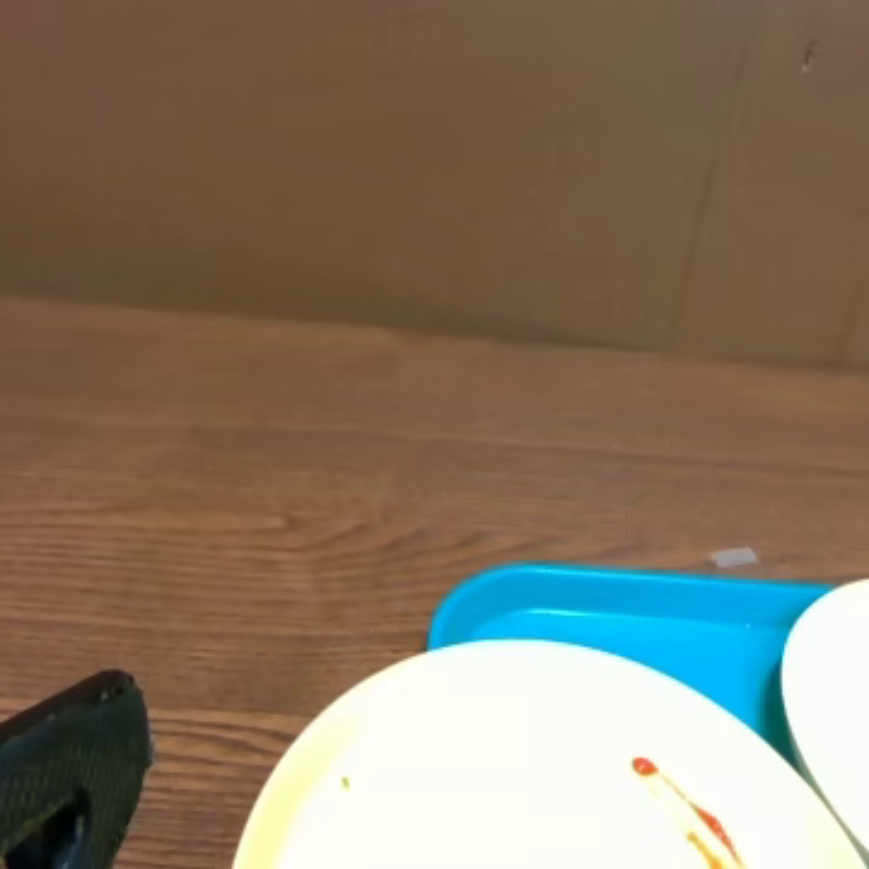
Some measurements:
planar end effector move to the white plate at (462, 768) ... Left: 0.9 inches and down: 5.8 inches
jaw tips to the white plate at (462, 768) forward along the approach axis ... 4.7 inches
